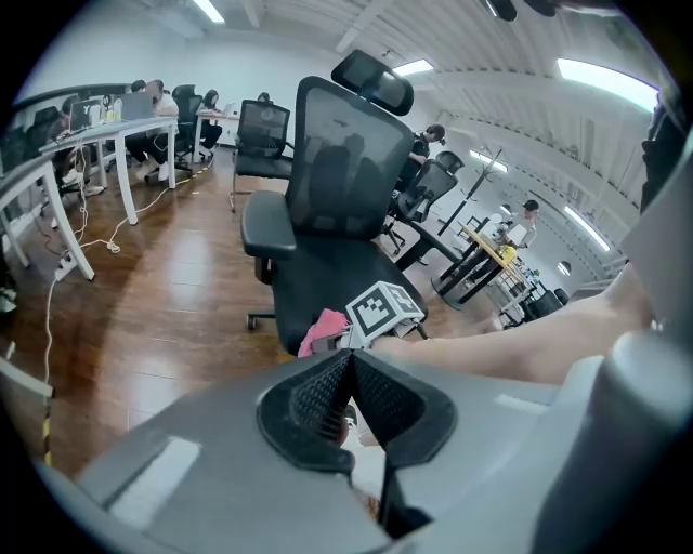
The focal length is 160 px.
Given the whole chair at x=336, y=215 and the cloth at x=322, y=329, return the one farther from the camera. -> the whole chair
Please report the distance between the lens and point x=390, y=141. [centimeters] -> roughly 52.7cm
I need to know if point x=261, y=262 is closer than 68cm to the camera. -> yep
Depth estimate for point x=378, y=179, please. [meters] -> roughly 0.589m
